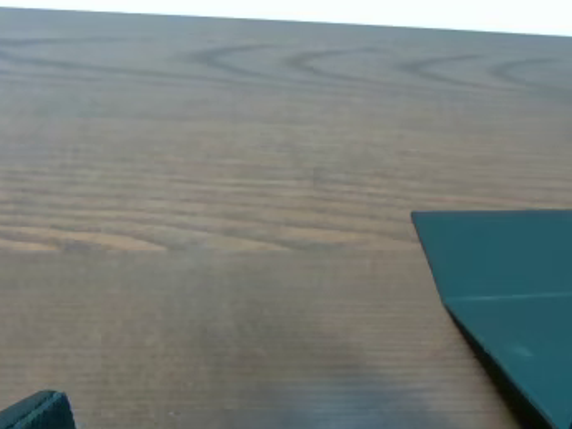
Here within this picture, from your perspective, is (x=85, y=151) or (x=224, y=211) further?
(x=85, y=151)

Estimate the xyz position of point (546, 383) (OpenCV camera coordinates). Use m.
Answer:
(0.117, 0.076, 0.232)

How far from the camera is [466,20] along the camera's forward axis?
622mm

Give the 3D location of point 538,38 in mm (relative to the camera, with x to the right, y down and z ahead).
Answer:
(288, -200, 600)

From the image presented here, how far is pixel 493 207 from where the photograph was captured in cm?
36.9

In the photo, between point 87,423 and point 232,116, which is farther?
point 232,116

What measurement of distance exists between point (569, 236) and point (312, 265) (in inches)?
6.98

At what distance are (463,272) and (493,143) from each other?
0.157 metres

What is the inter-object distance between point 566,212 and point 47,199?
34.9 centimetres

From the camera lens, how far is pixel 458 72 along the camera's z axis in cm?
52.5

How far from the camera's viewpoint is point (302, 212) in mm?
354

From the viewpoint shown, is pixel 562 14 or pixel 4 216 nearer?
pixel 4 216

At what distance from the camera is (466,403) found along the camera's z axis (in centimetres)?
25.5

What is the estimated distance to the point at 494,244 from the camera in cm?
34.0

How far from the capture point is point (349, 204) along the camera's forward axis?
1.189ft

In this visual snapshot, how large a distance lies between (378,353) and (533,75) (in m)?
0.387

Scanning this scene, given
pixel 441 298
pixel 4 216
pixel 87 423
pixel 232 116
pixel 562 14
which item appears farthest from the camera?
pixel 562 14

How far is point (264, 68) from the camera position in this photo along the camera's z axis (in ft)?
1.648

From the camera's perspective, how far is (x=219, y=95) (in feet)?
1.512

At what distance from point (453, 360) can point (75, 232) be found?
0.754 ft

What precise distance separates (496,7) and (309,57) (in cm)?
25.3

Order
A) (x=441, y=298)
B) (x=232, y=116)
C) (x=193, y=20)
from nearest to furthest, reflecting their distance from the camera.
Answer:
(x=441, y=298) → (x=232, y=116) → (x=193, y=20)

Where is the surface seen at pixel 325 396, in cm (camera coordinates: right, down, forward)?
(1.9, 8.8, 25.5)
